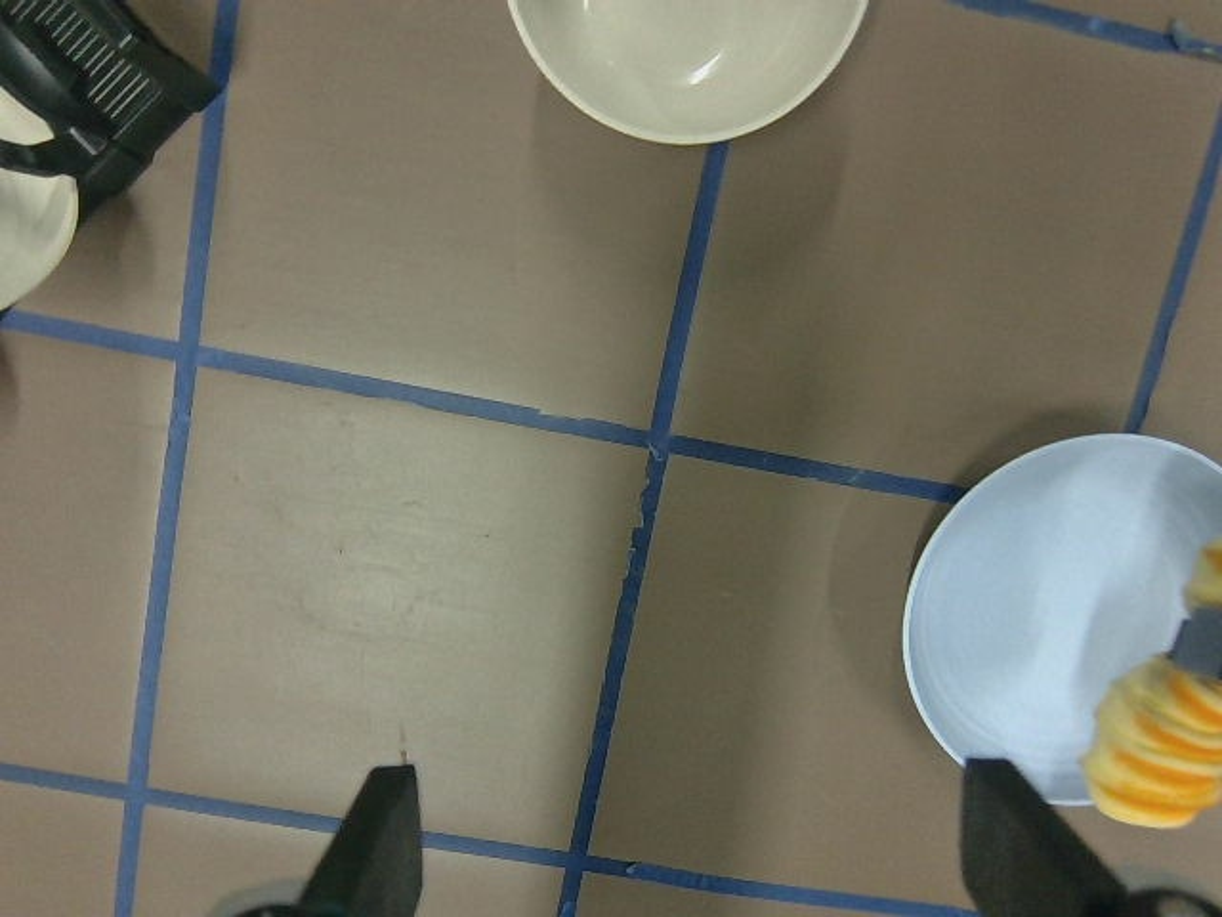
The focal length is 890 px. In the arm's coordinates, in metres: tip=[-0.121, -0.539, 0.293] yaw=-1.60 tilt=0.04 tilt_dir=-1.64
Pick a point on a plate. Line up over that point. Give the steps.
Plate: at (1051, 581)
Spot straight below the gripper: (620, 505)
Offset right in the picture ~ 0.230 m
Offset up in the picture ~ -0.046 m
Picture right, in the arm's axes = (cos(yaw), sin(yaw)) = (cos(-1.60), sin(-1.60)) = (-0.029, -1.000)
Picture up, in the arm's axes = (-sin(yaw), cos(yaw)) = (1.000, -0.029)
Move = offset right * picture right + offset up * picture up = 0.230 * (-0.029, -1.000) + (-0.046) * (1.000, -0.029) = (-0.053, -0.229) m
New position = tip + move = (-0.121, -0.539) + (-0.053, -0.229) = (-0.174, -0.768) m
Length of the move = sqrt((-0.053)**2 + (-0.229)**2) = 0.235 m
Lined up to begin with (within 0.02 m)? 0.235 >= 0.02, so no
